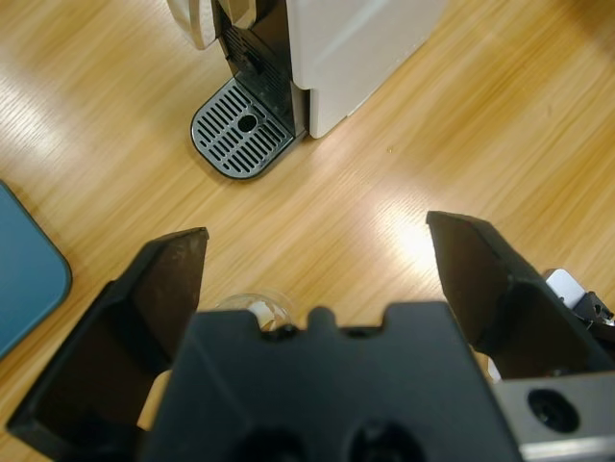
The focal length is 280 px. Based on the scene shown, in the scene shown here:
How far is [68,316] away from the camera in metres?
0.282

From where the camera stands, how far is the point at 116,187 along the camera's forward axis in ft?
0.951

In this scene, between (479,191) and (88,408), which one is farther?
(479,191)

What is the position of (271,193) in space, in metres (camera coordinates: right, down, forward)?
(-0.044, -0.058, 0.296)

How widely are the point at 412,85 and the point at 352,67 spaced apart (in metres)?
0.124

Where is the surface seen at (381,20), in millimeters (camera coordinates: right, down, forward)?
(45, -153, 189)

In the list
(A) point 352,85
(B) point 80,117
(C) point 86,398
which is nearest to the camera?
(C) point 86,398

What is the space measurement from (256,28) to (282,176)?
5.62 inches

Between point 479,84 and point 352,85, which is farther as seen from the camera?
point 479,84

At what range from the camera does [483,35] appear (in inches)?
12.22

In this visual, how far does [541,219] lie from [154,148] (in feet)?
1.360

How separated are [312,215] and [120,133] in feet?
0.706

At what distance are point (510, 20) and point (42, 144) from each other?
526 mm

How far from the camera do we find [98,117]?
292 mm

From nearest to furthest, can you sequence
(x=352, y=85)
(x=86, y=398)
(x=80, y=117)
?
(x=86, y=398), (x=352, y=85), (x=80, y=117)

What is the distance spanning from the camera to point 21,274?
0.912 feet

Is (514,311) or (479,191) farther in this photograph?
(479,191)

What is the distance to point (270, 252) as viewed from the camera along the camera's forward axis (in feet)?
0.961

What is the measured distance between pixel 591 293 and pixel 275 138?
0.355 metres

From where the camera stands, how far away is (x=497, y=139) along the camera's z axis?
306mm

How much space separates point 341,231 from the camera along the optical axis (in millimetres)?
296

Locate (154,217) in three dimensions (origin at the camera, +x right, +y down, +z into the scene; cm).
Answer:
(-16.3, -3.3, 29.0)

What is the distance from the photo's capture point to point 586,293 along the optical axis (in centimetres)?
29.1
